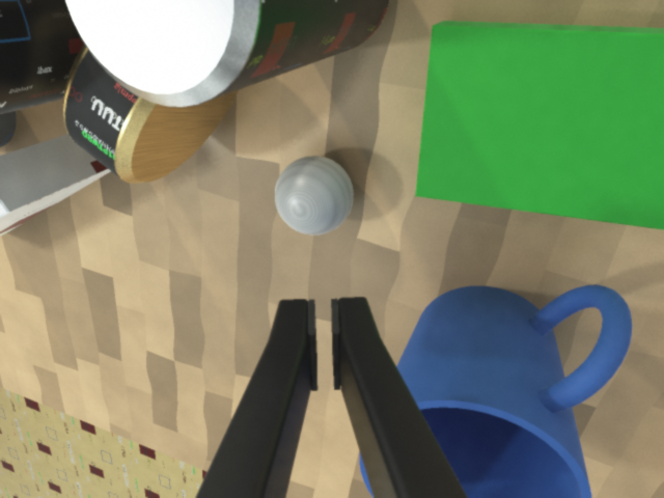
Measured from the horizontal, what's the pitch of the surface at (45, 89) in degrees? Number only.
90
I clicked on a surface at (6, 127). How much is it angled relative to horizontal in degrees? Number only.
85
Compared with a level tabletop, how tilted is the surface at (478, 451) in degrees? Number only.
86
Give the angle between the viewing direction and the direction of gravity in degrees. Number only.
33
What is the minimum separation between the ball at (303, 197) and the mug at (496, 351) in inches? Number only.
3
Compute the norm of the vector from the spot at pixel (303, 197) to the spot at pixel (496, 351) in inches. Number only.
4
